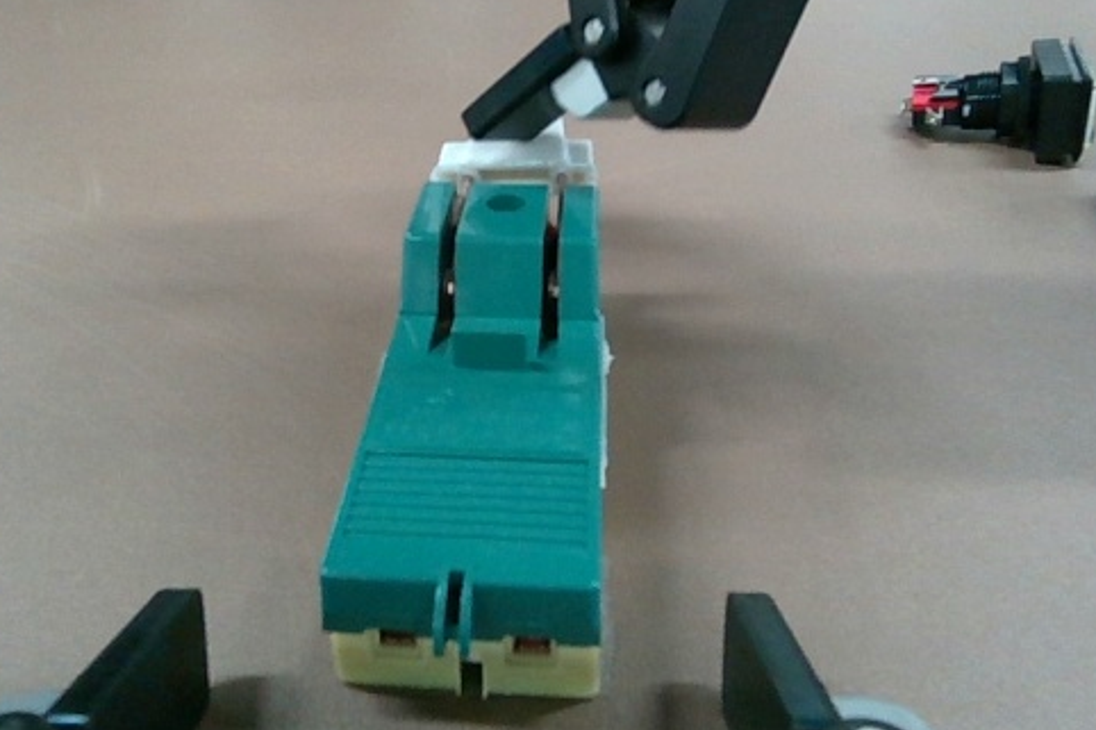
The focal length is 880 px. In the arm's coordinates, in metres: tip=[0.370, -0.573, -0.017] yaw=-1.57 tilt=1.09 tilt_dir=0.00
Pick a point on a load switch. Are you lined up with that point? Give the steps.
Load switch: at (474, 490)
Spot straight below the gripper: (463, 645)
Error right in the image ≈ 0.004 m
Error up in the image ≈ 0.000 m
Image right, in the arm's axes = (cos(yaw), sin(yaw)) = (cos(-1.57), sin(-1.57)) = (0.001, -1.000)
Image up, in the arm's axes = (-sin(yaw), cos(yaw)) = (1.000, 0.001)
Move = error right · image right + error up · image up = 0.004 · (0.001, -1.000) + 0.000 · (1.000, 0.001) = (0.000, -0.004) m
Goal = tip + move = (0.370, -0.573) + (0.000, -0.004) = (0.370, -0.577) m
Length of the move = √(0.000² + (-0.004)²) = 0.004 m
Lined up (within 0.02 m)? 0.004 < 0.02, so yes
